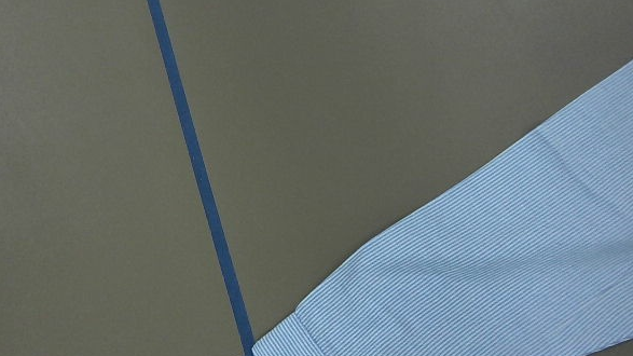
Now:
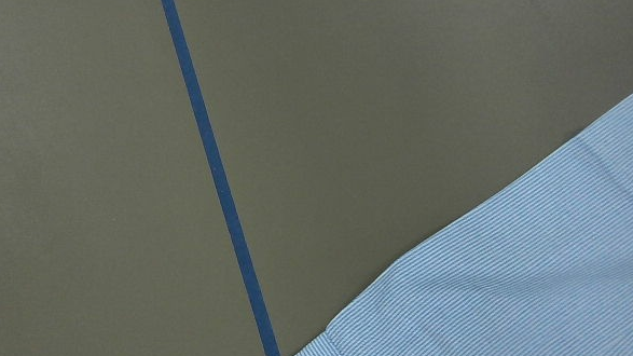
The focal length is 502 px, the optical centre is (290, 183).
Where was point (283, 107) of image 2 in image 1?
[259, 100]
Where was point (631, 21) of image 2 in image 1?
[592, 20]
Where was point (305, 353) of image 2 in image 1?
[276, 331]
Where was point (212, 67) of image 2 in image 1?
[193, 62]
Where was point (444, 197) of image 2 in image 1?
[409, 187]
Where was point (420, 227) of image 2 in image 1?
[385, 214]
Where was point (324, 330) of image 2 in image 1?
[293, 311]
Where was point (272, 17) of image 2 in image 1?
[250, 15]
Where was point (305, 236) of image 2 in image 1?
[278, 223]
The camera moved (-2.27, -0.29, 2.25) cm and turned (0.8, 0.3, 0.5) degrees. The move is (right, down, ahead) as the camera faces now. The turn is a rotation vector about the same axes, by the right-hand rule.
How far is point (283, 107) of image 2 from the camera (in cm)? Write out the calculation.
Same point in image 1: (259, 100)
Lens distortion: small
Without the rotation = (259, 100) rotated by (-0.8, -0.3, -0.5) degrees = (256, 107)
Shift in x = 256 - 283 = -27 px
Pixels from centre = 256 - 290 = -34 px
Depth = (focal length × move right - pixels from centre × move ahead) / shift = (502 × (-2.27) - (-34) × 2.25) / (-27) = (-1139.54 - (-76.5)) / (-27) = -1063.04 / (-27) = 39.4 cm
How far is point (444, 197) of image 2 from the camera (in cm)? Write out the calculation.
Same point in image 1: (409, 187)
Lens distortion: small
Without the rotation = (409, 187) rotated by (-0.8, -0.3, -0.5) degrees = (406, 193)
Shift in x = 406 - 444 = -38 px
Pixels from centre = 406 - 290 = 116 px
Depth = (focal length × move right - pixels from centre × move ahead) / shift = (502 × (-2.27) - 116 × 2.25) / (-38) = (-1139.54 - 261) / (-38) = -1400.54 / (-38) = 36.9 cm
